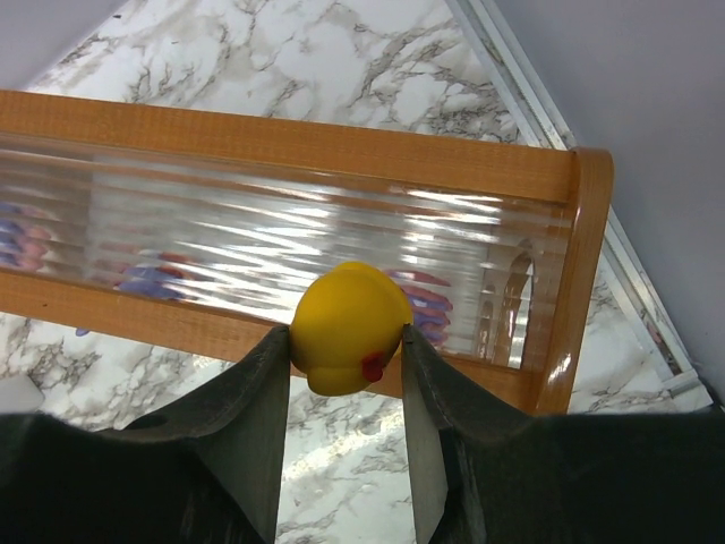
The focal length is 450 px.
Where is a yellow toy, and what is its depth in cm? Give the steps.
Position in the image: (351, 316)
Opposite edges: (312, 390), (379, 271)
Span in the image = √((379 - 312)² + (390 - 271)²) = 137 px
Actual span ≈ 4.3 cm
Depth = focal length × actual span / span in the image = 450 × 4.3 / 137 = 14.1 cm
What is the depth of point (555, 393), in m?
0.161
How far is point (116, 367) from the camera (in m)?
0.550
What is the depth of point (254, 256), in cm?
20.4
